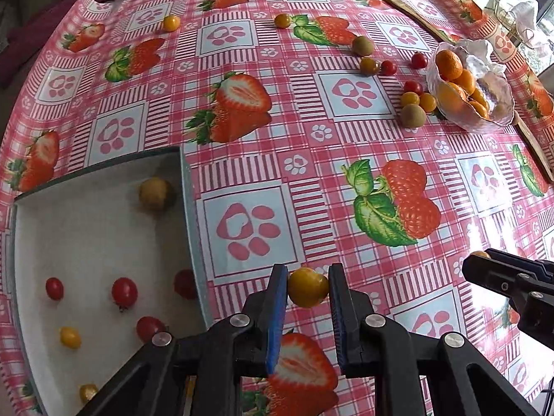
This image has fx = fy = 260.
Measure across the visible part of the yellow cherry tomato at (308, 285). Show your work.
Actual size ≈ 2.0 cm
Opposite edges: (308, 267), (308, 308)
Size in the image = 308 − 267 = 41 px
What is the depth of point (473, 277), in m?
0.142
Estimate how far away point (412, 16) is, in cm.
33.8
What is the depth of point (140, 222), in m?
0.179
